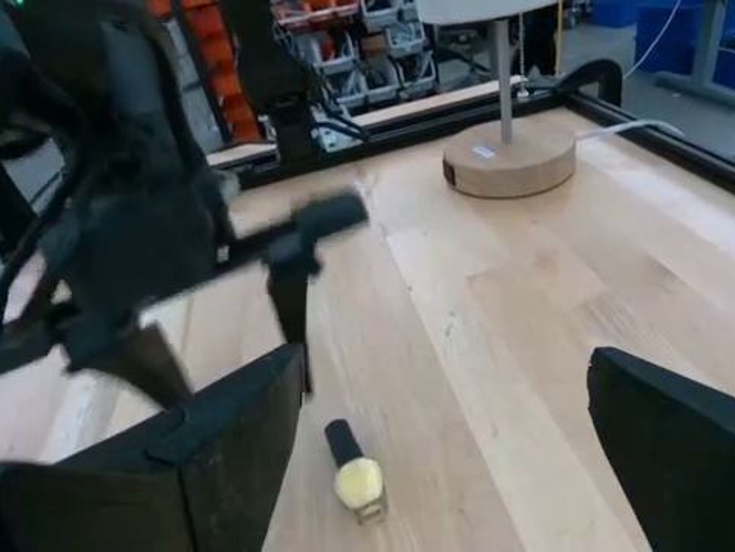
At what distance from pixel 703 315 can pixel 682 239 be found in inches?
3.59

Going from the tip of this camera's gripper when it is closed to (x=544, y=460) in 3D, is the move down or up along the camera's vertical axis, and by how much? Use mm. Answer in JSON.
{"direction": "down", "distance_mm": 80}

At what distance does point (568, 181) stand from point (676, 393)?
0.459m

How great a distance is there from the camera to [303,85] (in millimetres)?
602

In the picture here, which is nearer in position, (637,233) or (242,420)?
(242,420)

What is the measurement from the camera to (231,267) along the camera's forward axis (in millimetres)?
237

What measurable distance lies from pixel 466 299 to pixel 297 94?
14.65 inches

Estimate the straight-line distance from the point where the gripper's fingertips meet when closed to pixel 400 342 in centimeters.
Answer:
25.0

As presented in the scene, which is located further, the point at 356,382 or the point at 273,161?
the point at 273,161

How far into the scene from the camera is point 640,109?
106.78 inches

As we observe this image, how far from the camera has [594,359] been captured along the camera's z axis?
0.101 meters

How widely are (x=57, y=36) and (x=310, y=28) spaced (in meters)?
2.235

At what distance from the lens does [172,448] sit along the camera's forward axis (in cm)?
6.2

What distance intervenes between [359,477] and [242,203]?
43.6 centimetres

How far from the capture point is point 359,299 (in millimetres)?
408

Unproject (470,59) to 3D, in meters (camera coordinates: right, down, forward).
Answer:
(0.676, -1.413, 3.187)

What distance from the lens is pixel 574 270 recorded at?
379mm

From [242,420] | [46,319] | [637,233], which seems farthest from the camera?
[637,233]

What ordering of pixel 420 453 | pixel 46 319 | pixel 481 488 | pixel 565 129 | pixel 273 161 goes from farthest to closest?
pixel 273 161, pixel 565 129, pixel 420 453, pixel 481 488, pixel 46 319

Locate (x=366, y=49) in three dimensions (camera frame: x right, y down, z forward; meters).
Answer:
(-0.001, -0.988, 2.164)

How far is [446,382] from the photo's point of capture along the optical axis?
317 mm

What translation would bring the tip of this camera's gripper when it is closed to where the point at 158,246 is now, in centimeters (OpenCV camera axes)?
(-9.5, -3.0, 8.3)

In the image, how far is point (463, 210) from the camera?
0.491 meters

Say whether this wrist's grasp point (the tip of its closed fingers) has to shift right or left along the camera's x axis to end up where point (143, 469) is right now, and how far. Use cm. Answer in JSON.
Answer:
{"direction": "left", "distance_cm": 4.2}

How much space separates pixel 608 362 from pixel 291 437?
63 mm

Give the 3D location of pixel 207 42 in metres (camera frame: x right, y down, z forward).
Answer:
(-0.789, -1.155, 2.482)

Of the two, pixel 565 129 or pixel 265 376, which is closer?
pixel 265 376
